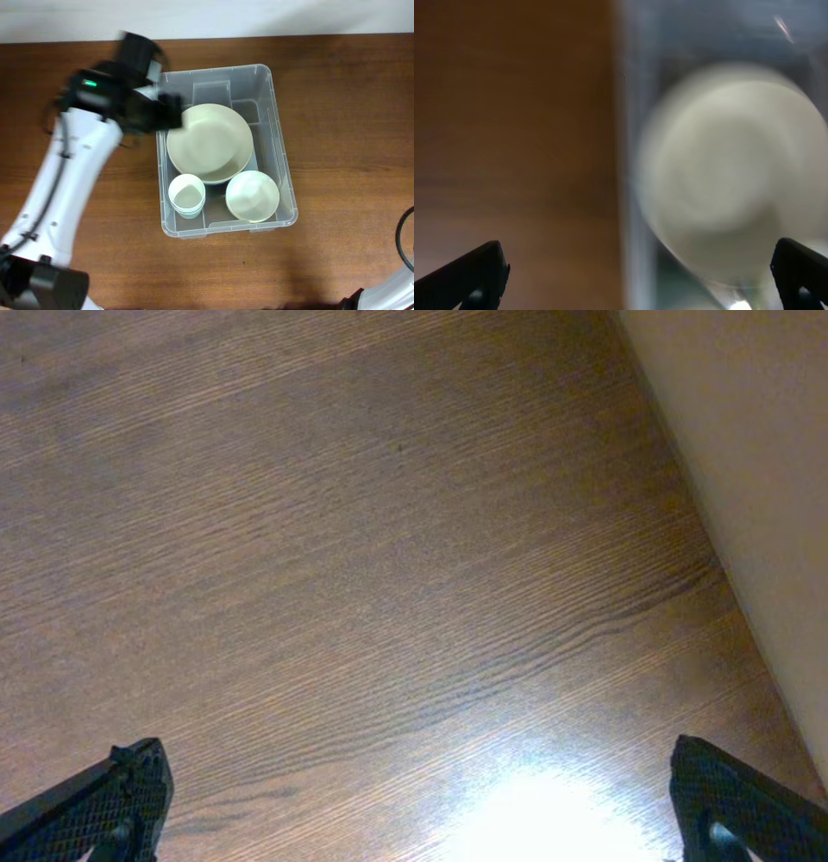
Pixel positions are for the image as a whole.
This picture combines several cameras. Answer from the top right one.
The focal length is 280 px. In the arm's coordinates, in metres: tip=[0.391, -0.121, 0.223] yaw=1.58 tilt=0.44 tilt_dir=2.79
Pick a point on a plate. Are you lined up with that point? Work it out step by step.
Plate: at (736, 172)
Going straight down, the gripper lands at: (609, 175)
Gap right in the picture ≈ 0.142 m
Gap up in the picture ≈ 0.006 m
Picture right, in the arm's axes = (cos(yaw), sin(yaw)) = (cos(1.58), sin(1.58)) = (-0.009, 1.000)
Picture up, in the arm's axes = (-sin(yaw), cos(yaw)) = (-1.000, -0.009)
Move = gap right × picture right + gap up × picture up = 0.142 × (-0.009, 1.000) + 0.006 × (-1.000, -0.009) = (-0.007, 0.142) m
Target = tip + move = (0.391, -0.121) + (-0.007, 0.142) = (0.384, 0.021) m
Length of the move = √((-0.007)² + 0.142²) = 0.142 m
Lined up (within 0.02 m)? 0.142 ≥ 0.02, so no
